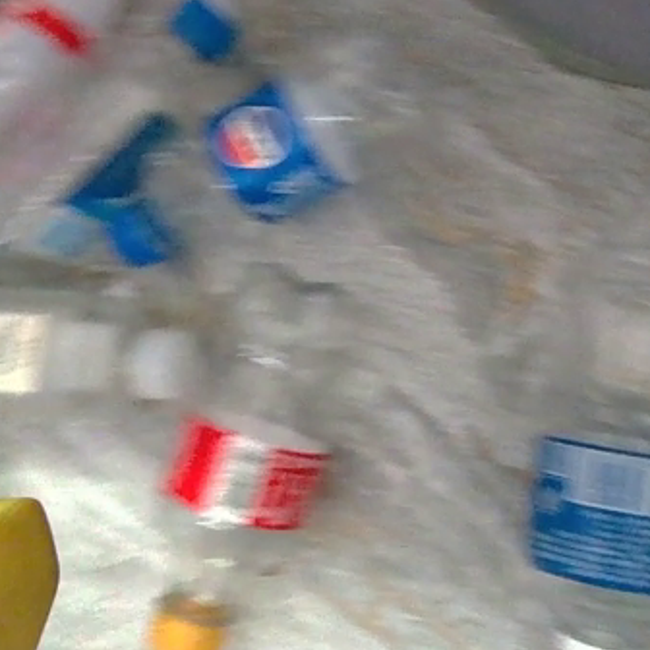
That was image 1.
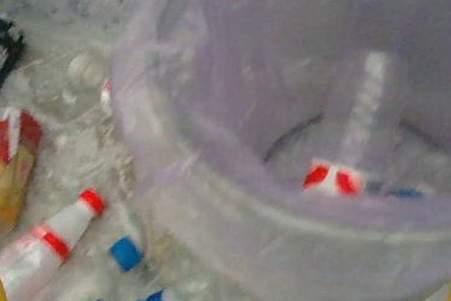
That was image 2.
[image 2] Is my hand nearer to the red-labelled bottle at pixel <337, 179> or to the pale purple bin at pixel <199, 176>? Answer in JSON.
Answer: {"answer": "pale purple bin"}
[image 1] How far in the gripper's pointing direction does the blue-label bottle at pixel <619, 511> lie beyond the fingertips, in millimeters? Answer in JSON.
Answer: {"answer_mm": 119}
